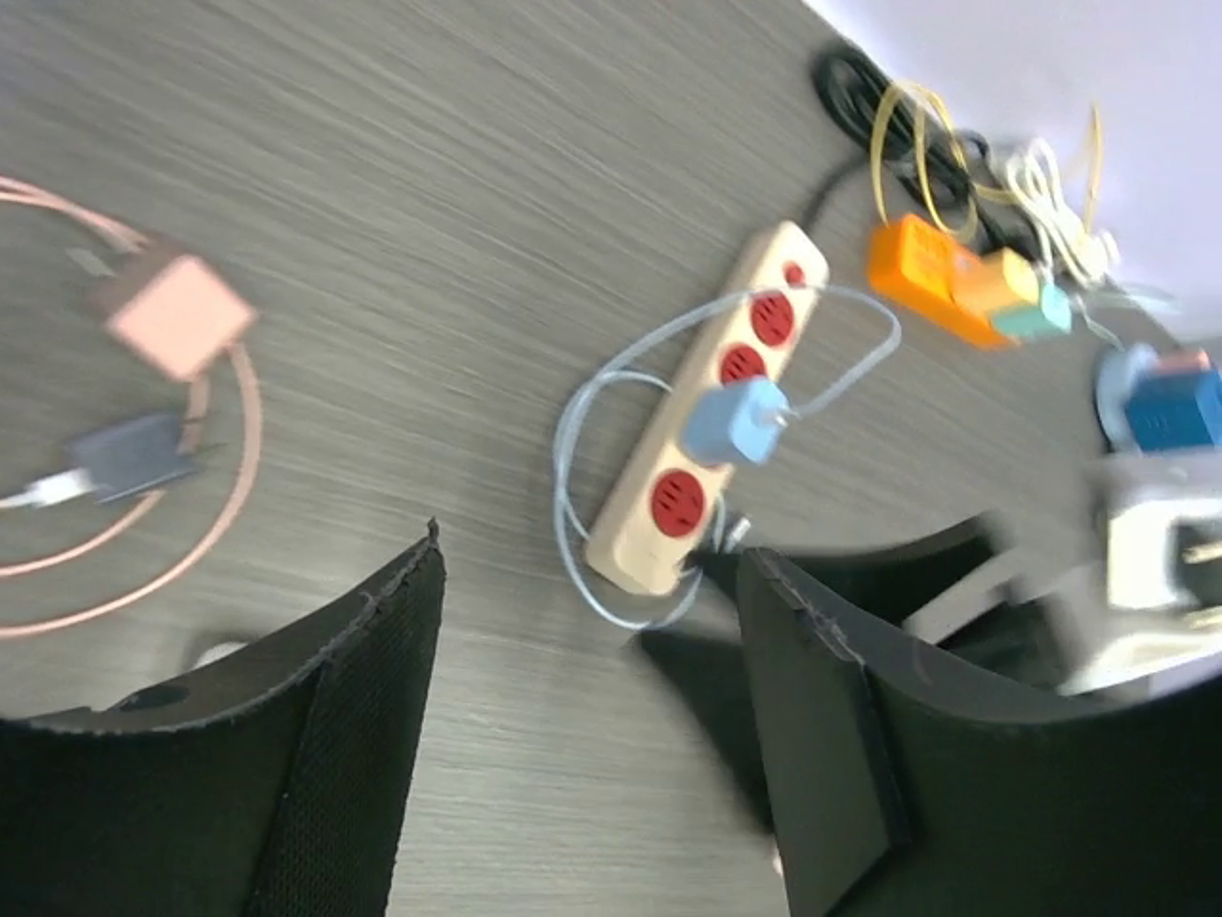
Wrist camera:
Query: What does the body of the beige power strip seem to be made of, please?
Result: It seems to be made of hard plastic.
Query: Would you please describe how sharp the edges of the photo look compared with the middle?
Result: Blurrier towards the edges.
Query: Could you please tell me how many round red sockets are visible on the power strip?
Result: Three round red sockets are visible on the power strip.
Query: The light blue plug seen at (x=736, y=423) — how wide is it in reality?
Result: The breadth of the light blue plug seen at (x=736, y=423) is about 5.3 cm.
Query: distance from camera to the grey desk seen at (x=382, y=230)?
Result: The distance between the camera and the grey desk seen at (x=382, y=230) comes out to 35.9 cm.
